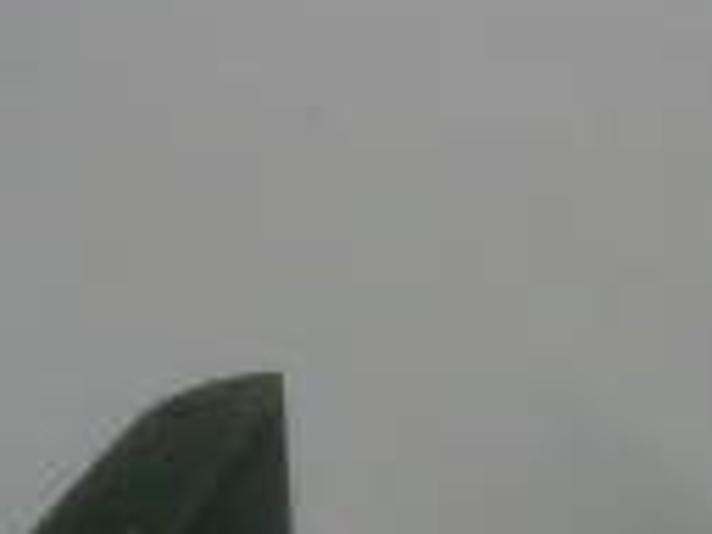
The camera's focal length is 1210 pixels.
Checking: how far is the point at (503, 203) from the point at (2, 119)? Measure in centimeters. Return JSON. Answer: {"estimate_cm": 11.3}
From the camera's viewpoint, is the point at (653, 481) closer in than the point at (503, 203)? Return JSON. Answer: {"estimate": true}
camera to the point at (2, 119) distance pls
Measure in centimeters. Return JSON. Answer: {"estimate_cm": 27.8}
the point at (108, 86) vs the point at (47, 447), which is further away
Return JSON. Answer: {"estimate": "point at (108, 86)"}
